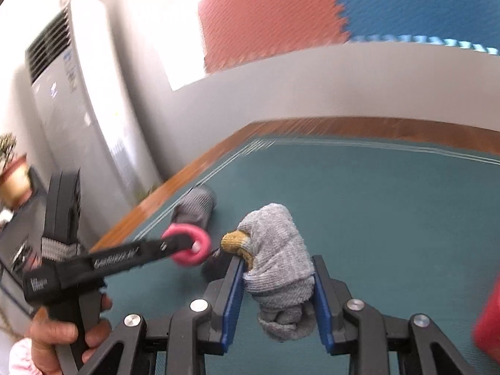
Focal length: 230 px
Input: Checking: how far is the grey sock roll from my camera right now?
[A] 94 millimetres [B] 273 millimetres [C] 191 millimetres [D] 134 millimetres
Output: A
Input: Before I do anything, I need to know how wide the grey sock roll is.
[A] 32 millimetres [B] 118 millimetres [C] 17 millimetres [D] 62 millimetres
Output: A
